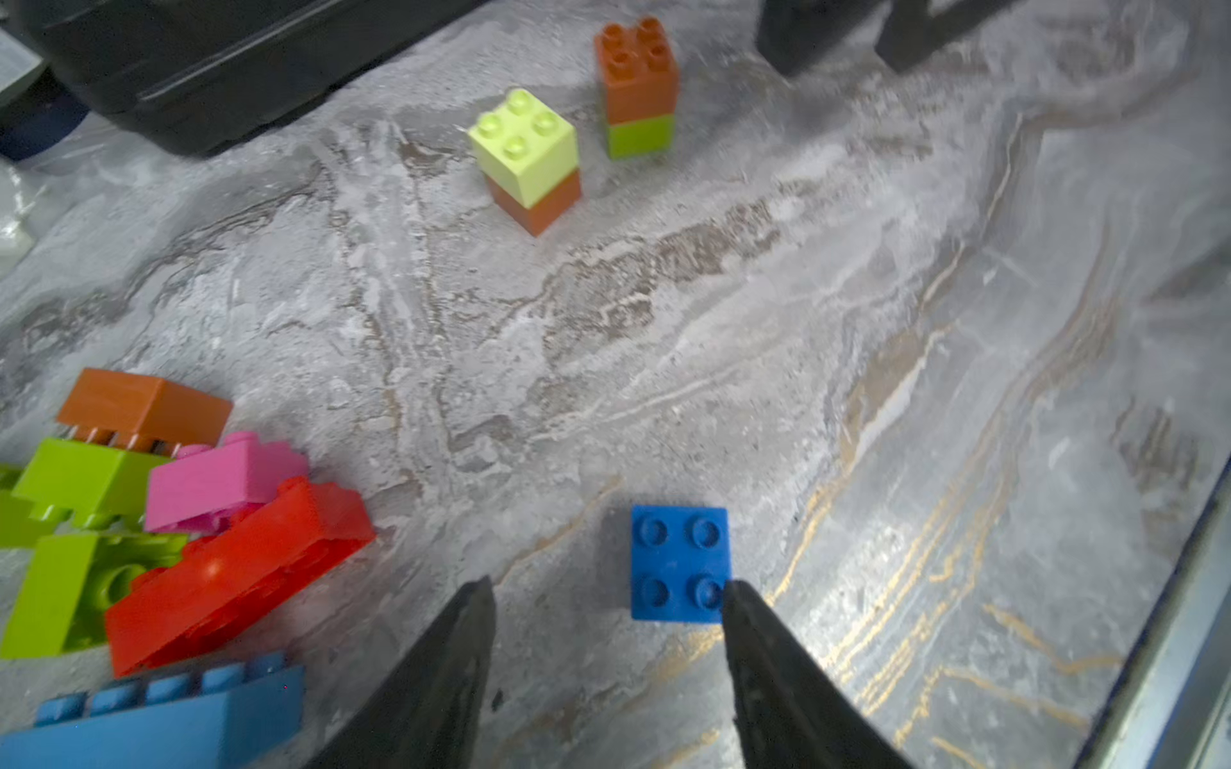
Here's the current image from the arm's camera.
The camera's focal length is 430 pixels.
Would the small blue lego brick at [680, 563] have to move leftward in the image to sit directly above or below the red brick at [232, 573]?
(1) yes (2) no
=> (1)
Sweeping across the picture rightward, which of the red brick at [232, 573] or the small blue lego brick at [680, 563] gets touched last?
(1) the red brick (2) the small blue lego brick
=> (2)
